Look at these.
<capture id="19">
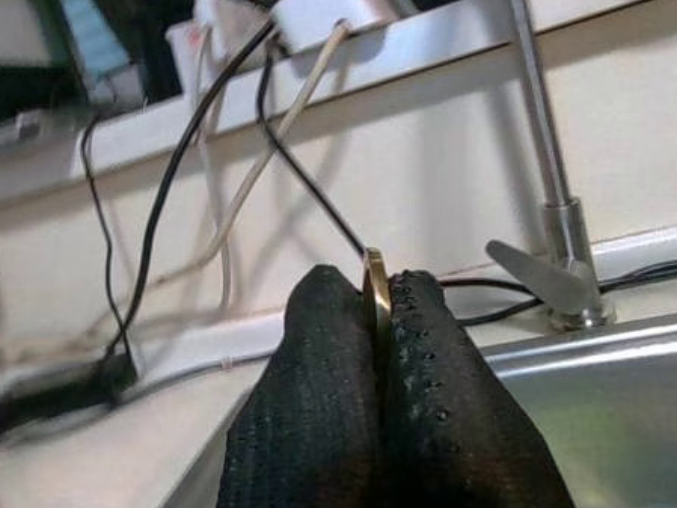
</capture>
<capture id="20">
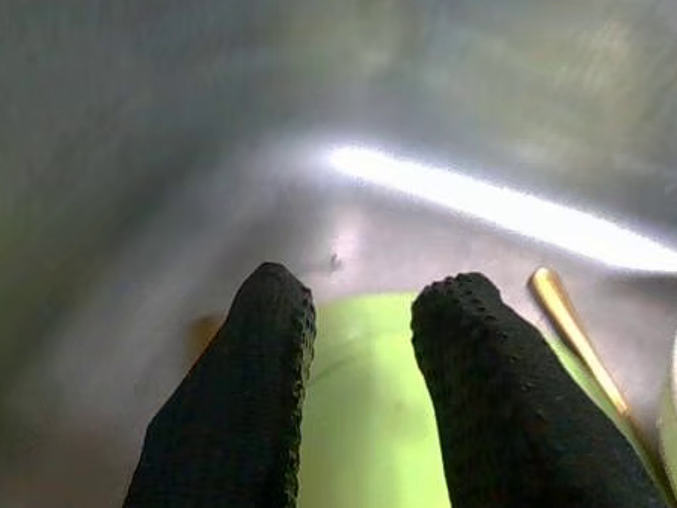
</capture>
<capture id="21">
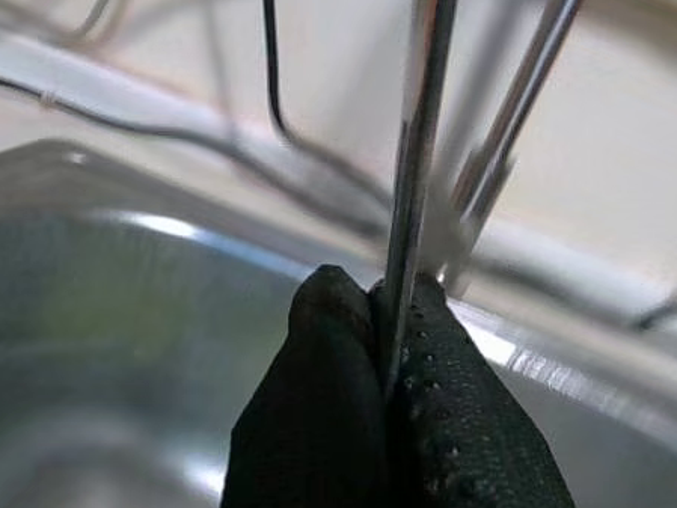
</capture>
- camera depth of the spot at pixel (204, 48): 42.9 centimetres
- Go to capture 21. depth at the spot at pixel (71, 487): 36.1 centimetres
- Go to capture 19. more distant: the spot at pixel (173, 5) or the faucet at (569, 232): the spot at pixel (173, 5)
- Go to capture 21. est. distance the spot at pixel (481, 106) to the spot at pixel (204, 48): 20.2 centimetres
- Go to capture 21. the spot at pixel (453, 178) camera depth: 42.8 centimetres
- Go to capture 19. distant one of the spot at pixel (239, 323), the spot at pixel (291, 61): the spot at pixel (239, 323)
